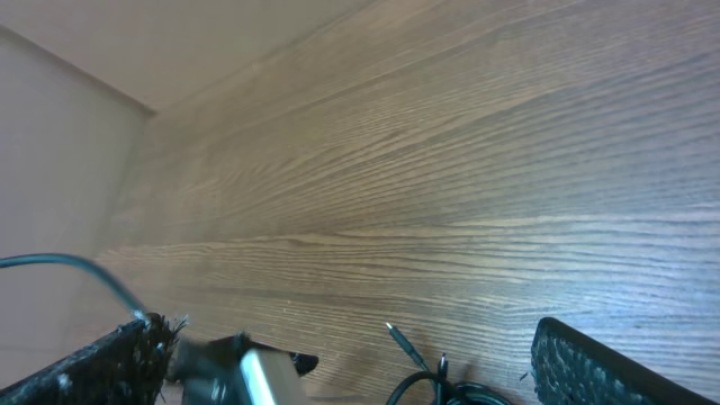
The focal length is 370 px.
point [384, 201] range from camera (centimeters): 40.6
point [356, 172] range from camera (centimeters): 44.8
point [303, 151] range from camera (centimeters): 52.8
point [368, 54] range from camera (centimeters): 51.9
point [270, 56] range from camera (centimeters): 69.6
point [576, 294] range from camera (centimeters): 26.8
